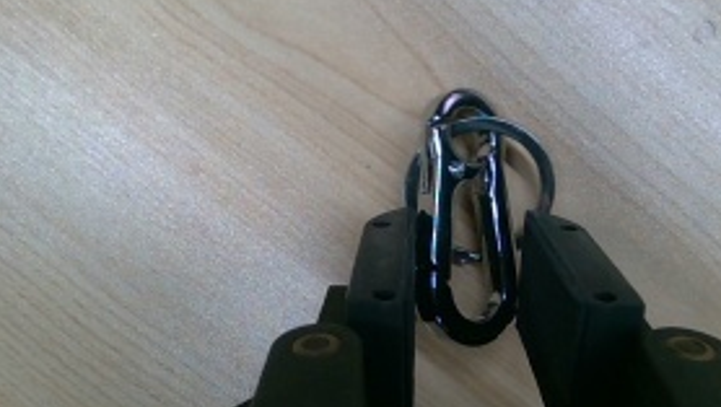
- The black carabiner @ x=434, y=250: more than 20cm from the lens or not? Answer in JSON.
- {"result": false}
- What is the depth value of the surface at x=621, y=47 (cm)? Answer in JSON.
- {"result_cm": 11.2}
- If I'm looking through this camera, how far away is the surface at x=398, y=169 (cm)? Answer in JSON.
- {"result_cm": 11.2}
- Distance to the surface at x=1, y=55 exceeds distance to the surface at x=654, y=397 by how much (cm)? Answer in JSON.
- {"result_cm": 6.0}
- Estimate the camera's range to the surface at x=405, y=53. In cm, please. Answer in JSON.
- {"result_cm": 11.5}
- Is the surface at x=291, y=180 more than 30cm from where the picture was taken? Answer in JSON.
- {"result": false}
- How far do you reckon the black carabiner @ x=434, y=250 is from the surface at x=258, y=112 (cm)? Answer in JSON.
- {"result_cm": 4.8}
- Could you estimate how far the surface at x=258, y=112 is from the camera (cm)? Answer in JSON.
- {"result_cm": 11.9}
